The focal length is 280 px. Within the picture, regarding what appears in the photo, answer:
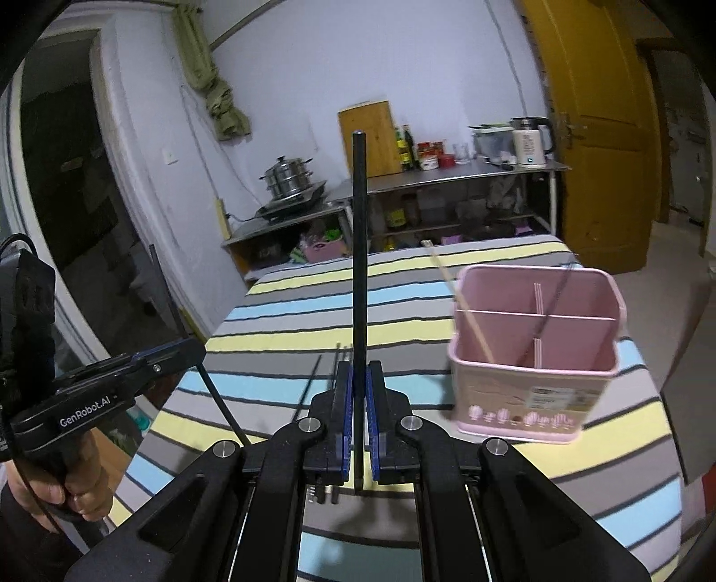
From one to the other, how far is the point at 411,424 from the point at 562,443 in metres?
0.24

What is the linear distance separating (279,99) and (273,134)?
0.25m

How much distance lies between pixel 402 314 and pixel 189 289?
4.089 feet

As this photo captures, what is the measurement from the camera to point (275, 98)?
1.31m

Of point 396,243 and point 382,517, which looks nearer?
point 382,517

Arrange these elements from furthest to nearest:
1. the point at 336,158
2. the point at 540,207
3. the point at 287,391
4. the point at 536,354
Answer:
the point at 336,158, the point at 540,207, the point at 287,391, the point at 536,354

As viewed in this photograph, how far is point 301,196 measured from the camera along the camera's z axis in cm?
125.2

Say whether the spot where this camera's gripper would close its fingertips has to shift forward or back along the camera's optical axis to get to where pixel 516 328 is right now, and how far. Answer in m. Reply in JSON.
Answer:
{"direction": "forward", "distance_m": 0.072}

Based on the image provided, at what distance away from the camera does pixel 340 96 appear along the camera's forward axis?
1.28 m

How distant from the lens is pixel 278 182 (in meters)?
1.32

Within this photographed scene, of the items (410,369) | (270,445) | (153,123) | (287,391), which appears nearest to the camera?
(270,445)

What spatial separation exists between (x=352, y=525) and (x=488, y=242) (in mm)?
572

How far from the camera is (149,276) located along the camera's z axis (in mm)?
1636

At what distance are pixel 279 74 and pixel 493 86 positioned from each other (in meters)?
1.26

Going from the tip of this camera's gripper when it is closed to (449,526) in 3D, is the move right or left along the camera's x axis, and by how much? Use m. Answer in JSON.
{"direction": "right", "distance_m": 0.018}

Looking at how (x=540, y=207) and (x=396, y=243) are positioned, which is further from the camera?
(x=396, y=243)

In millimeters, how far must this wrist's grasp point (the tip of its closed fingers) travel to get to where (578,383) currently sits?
167

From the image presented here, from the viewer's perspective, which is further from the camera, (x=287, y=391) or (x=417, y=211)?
(x=417, y=211)

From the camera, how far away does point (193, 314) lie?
133.5cm

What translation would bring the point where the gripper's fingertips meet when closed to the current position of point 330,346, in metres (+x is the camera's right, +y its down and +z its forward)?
(-0.040, 0.035, 0.292)

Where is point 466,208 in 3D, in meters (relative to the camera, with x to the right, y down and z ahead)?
(0.620, -0.511, 1.395)

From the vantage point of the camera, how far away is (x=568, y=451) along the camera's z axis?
0.579 feet

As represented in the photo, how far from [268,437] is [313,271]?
434 millimetres

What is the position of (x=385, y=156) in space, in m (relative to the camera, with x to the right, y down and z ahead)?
(0.162, -0.799, 1.385)

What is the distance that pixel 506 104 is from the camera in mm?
1102

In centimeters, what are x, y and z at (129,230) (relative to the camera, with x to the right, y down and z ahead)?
(-227.4, -70.0, 201.0)

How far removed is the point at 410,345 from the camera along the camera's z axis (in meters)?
0.37
